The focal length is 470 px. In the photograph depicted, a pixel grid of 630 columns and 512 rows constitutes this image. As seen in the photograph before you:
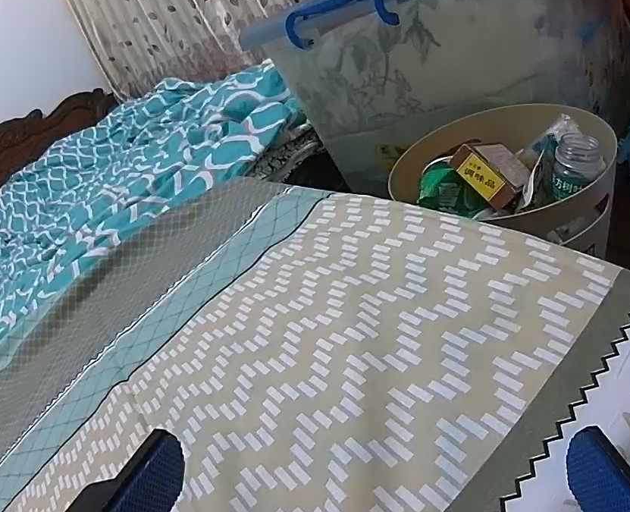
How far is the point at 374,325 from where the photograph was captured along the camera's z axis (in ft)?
0.874

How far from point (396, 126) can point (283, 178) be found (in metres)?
0.221

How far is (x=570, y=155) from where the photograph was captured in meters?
0.331

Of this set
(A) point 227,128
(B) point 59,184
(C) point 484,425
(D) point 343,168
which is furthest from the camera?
(B) point 59,184

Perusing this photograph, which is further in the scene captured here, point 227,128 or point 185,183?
point 227,128

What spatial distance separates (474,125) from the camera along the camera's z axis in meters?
0.478

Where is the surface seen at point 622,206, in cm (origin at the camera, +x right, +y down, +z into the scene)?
(43.4, -8.3, 56.4)

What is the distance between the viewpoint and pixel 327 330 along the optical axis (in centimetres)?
28.4

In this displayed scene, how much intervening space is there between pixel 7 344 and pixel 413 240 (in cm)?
61.4

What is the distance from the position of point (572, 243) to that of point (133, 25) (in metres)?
2.174

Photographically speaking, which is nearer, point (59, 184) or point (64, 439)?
point (64, 439)

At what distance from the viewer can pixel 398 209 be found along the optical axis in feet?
1.129

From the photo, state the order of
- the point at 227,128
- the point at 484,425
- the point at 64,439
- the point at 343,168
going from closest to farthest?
1. the point at 484,425
2. the point at 64,439
3. the point at 343,168
4. the point at 227,128

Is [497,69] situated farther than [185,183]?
No

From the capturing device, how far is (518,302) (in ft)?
0.743

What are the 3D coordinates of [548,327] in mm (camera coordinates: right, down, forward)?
(112, 33, 205)

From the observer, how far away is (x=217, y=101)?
3.871 feet

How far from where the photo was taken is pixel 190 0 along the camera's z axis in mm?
1551

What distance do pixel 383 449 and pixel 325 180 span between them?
0.644 m

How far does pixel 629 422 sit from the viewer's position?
0.485ft

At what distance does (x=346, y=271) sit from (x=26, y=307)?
65.5cm

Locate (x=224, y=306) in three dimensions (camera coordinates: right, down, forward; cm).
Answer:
(-7.4, 3.9, 37.1)

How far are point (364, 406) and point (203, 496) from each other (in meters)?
0.098
